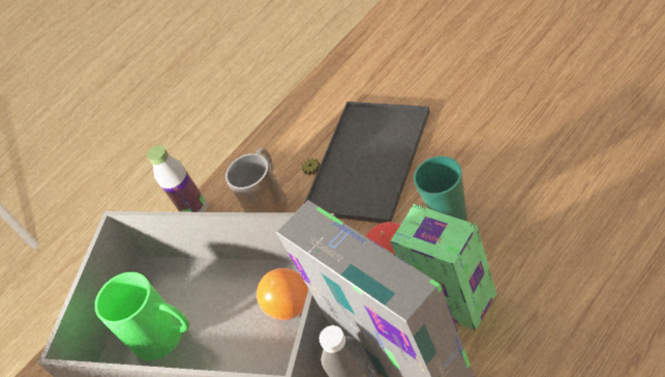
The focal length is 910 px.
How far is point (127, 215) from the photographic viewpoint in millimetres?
1413

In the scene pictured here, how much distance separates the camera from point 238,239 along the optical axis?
139.9 cm

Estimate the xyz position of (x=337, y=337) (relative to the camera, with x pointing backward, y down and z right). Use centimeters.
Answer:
(-111.2, 18.1, 0.6)

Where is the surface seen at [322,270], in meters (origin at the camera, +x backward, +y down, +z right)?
(-1.060, 0.096, -0.012)

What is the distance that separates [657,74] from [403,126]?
0.416m

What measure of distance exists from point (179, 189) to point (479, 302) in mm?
528

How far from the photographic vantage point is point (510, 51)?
1560 mm

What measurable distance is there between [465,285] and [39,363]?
60.1 cm

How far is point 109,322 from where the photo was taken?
4.252 feet

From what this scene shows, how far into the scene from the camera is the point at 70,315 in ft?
4.401

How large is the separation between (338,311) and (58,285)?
6.023ft

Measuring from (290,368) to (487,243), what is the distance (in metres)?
0.362

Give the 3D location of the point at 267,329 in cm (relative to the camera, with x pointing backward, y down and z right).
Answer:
(-135.1, 20.9, -9.6)

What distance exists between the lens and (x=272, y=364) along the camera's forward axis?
1.312 meters

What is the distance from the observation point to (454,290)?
1.185 meters

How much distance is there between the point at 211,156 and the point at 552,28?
5.180 ft

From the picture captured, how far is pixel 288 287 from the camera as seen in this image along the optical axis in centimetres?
129.8

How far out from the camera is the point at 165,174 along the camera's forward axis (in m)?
1.446
